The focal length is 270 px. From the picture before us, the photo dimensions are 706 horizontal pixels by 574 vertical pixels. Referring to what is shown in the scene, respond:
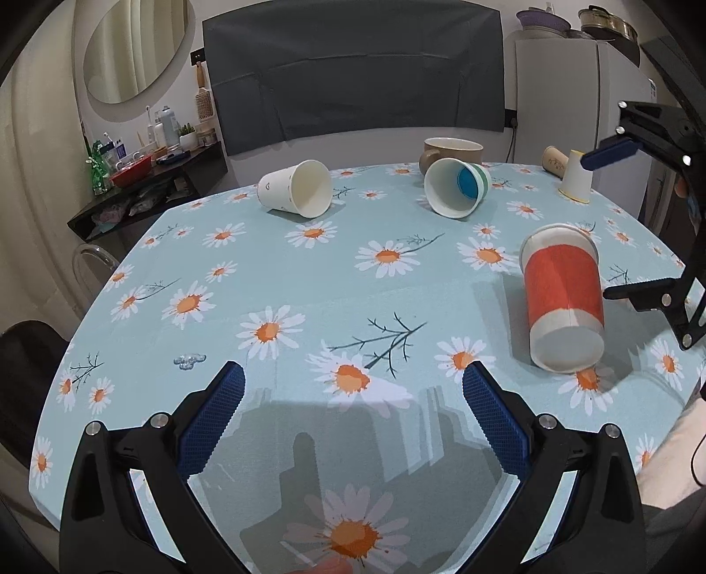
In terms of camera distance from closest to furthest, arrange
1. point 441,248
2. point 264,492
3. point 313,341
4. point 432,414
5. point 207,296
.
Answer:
point 264,492, point 432,414, point 313,341, point 207,296, point 441,248

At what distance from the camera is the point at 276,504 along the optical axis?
103mm

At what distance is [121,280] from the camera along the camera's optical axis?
283mm

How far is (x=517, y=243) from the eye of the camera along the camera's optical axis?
10.32 inches

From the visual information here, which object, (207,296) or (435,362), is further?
(207,296)

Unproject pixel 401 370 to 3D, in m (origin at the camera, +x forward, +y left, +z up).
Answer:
(0.165, -0.031, -0.052)

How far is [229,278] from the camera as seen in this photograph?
0.26 meters

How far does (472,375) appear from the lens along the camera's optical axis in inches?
4.00

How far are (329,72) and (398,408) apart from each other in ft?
3.34

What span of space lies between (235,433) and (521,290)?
9.67 inches

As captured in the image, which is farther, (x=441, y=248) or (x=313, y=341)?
(x=441, y=248)

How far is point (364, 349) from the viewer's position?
180 millimetres

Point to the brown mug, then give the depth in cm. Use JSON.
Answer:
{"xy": [450, 152], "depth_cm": 34.6}

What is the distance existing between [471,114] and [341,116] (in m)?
0.53

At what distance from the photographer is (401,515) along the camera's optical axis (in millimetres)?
97

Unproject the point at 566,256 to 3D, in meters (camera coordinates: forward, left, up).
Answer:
(0.142, -0.146, 0.021)

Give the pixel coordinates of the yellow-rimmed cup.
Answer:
[575,178]

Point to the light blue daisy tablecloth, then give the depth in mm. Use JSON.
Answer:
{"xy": [309, 283], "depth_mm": 238}

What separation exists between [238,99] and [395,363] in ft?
3.39

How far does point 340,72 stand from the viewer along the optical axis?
0.73 m
